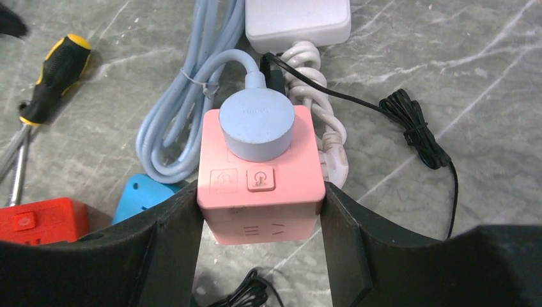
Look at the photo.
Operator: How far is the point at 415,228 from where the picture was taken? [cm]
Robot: 20.0 cm
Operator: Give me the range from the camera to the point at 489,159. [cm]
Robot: 19.2 cm
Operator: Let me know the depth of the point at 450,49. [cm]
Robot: 20.4 cm
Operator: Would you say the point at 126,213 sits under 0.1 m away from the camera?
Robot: No
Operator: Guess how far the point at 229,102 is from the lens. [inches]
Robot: 5.2 in
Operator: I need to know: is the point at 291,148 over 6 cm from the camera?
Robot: Yes
